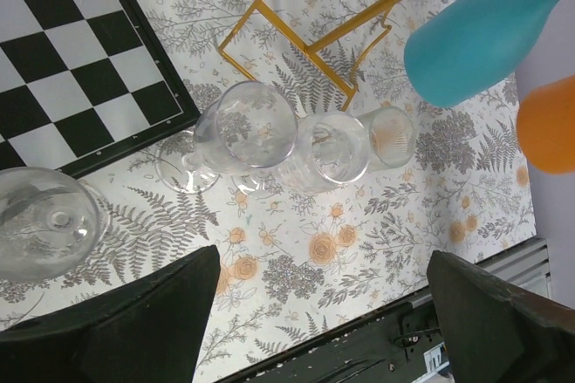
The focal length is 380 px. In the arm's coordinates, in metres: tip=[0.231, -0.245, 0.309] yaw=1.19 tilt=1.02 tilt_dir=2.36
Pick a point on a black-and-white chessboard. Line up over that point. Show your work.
Black-and-white chessboard: at (72, 92)
Where the gripper would land: (179, 238)
Offset right in the picture ≈ -0.098 m
Offset up in the picture ≈ 0.134 m
Picture right, in the arm's axes = (cos(yaw), sin(yaw)) = (cos(1.19), sin(1.19)) = (0.372, 0.928)
Picture up, in the arm's axes = (-sin(yaw), cos(yaw)) = (-0.928, 0.372)
Move = offset right * picture right + offset up * picture up = -0.098 * (0.372, 0.928) + 0.134 * (-0.928, 0.372) = (-0.161, -0.041) m
Target = tip + move = (0.231, -0.245) + (-0.161, -0.041) = (0.070, -0.286) m
Distance to move = sqrt((-0.161)^2 + (-0.041)^2) = 0.166 m
Lined up to begin with (within 0.02 m)? 0.166 >= 0.02, so no
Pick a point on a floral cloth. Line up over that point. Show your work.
Floral cloth: at (326, 253)
Where the gripper would land: (179, 238)
Offset right in the picture ≈ 0.185 m
Offset up in the picture ≈ -0.023 m
Picture right, in the arm's axes = (cos(yaw), sin(yaw)) = (cos(1.19), sin(1.19)) = (0.372, 0.928)
Picture up, in the arm's axes = (-sin(yaw), cos(yaw)) = (-0.928, 0.372)
Move = offset right * picture right + offset up * picture up = 0.185 * (0.372, 0.928) + (-0.023) * (-0.928, 0.372) = (0.090, 0.163) m
Target = tip + move = (0.231, -0.245) + (0.090, 0.163) = (0.321, -0.082) m
Distance to move = sqrt(0.090^2 + 0.163^2) = 0.186 m
Lined up to begin with (within 0.02 m)? 0.186 >= 0.02, so no
